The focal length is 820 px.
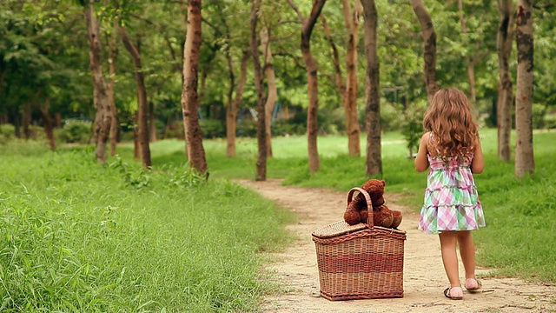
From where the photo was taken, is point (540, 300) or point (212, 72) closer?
point (540, 300)

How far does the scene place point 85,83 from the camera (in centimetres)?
3641

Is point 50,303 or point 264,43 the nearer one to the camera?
point 50,303

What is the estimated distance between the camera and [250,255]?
8.75m

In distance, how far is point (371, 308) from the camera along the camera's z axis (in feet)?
21.4

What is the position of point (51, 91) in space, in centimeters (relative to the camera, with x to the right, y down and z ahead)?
(-968, -277, 3525)

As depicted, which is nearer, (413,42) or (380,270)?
(380,270)

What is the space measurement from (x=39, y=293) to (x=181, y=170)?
981cm

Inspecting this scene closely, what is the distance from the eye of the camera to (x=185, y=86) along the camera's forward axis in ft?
50.8

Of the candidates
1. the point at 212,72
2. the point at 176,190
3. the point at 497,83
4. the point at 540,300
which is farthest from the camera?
the point at 497,83

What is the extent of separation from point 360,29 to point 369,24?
16.5m

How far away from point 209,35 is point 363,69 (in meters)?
7.08

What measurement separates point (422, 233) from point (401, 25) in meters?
17.0

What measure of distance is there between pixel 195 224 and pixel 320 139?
40231 millimetres

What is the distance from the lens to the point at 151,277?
250 inches

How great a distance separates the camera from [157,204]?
1098cm

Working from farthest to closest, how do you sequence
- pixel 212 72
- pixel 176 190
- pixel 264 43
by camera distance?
pixel 212 72
pixel 264 43
pixel 176 190

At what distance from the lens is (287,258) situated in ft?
31.0

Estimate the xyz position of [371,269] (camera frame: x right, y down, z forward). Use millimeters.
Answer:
(779, 946, 6879)

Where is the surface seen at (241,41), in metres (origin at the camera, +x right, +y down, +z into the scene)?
(-1.22, -3.90, 27.92)

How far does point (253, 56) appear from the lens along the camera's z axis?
906 inches

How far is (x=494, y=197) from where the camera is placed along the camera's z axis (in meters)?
14.0

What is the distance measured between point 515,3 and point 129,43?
1155cm
